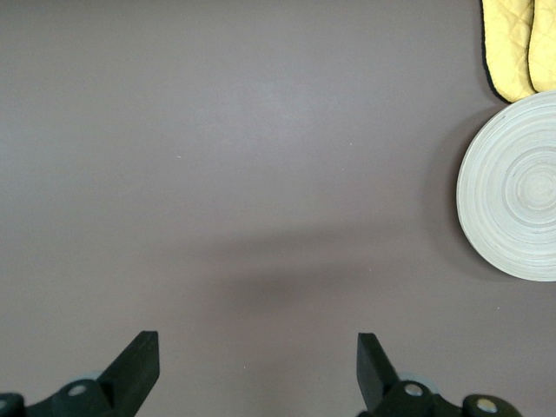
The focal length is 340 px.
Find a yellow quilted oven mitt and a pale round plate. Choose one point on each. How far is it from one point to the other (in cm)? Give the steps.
Yellow quilted oven mitt: pixel (506, 17), depth ≈ 51.1 cm
Pale round plate: pixel (506, 182), depth ≈ 54.0 cm
Gap in the image plane ≈ 24.9 cm
Depth gap = 54.0 − 51.1 = 2.9 cm
Straight-line distance = √(gap in the image plane² + depth gap²) = √(24.9² + 2.9²) = 25.1 cm
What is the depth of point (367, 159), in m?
0.544
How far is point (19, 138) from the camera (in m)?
0.547
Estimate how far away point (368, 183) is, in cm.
55.1
